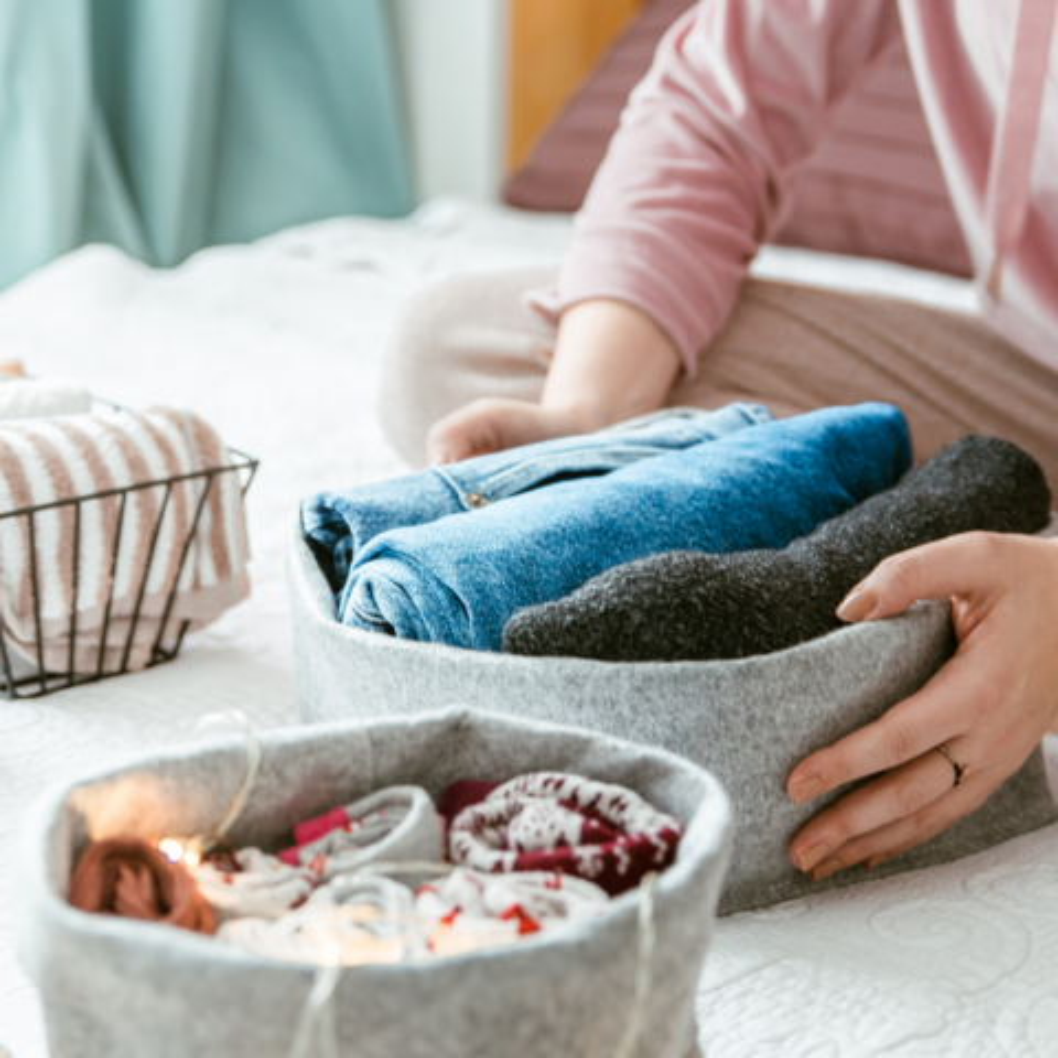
How far off is the rolled grey knit garment @ (790, 574) from whoever took this picture?
[A] 0.205 meters [B] 0.828 meters [C] 1.664 meters [D] 0.412 meters
B

